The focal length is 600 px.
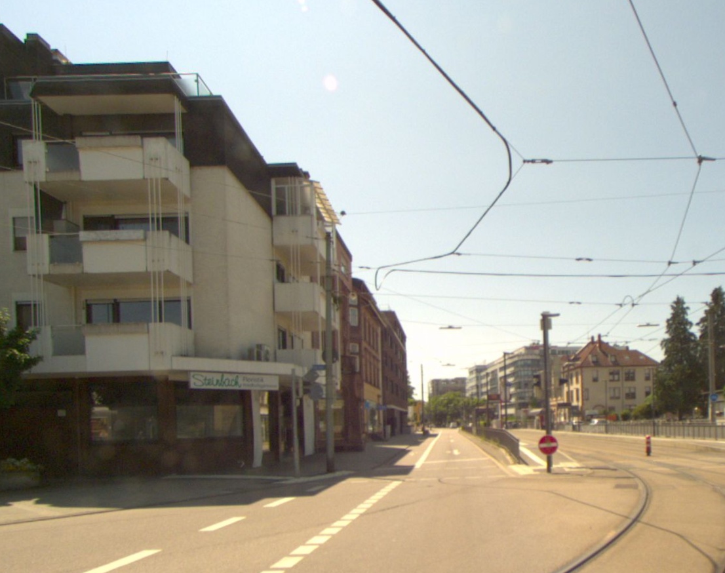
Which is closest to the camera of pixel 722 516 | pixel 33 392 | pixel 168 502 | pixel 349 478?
pixel 722 516

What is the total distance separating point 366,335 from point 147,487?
3738cm

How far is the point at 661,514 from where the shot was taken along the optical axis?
8.17 meters

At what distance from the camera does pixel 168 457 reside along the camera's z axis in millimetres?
19924

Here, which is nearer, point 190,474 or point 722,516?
point 722,516

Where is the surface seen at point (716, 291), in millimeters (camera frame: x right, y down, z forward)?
(42054, 217, 67225)

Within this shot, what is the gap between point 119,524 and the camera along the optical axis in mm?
11426

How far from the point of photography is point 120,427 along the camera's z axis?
20.5 metres

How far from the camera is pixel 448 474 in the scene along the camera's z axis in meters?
18.8

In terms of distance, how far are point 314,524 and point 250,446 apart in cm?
1180

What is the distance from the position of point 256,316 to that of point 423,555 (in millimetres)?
17451

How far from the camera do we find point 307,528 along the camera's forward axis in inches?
388

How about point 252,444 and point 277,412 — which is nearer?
point 252,444

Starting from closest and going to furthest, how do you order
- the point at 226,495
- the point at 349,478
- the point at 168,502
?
the point at 168,502 < the point at 226,495 < the point at 349,478

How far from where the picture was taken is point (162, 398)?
2034cm

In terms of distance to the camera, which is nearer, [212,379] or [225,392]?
[212,379]

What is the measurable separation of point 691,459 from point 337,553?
15.6 m

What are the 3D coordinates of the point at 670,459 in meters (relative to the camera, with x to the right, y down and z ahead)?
(10.54, 5.73, 18.46)

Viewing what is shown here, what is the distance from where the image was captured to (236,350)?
20838mm

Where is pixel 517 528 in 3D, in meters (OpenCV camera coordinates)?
(2.25, 3.48, 7.98)

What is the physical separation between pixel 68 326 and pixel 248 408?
614cm

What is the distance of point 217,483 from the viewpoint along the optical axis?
1804 centimetres

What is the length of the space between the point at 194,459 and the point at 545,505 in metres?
13.8
